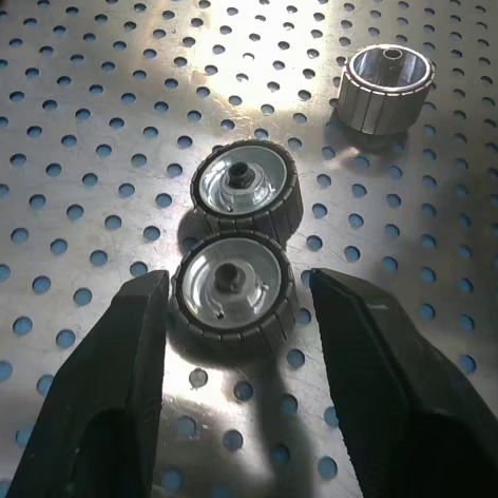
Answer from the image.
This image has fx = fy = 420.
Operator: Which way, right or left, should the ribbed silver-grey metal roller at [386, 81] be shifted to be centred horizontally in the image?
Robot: left
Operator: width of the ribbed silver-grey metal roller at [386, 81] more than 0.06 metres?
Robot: no
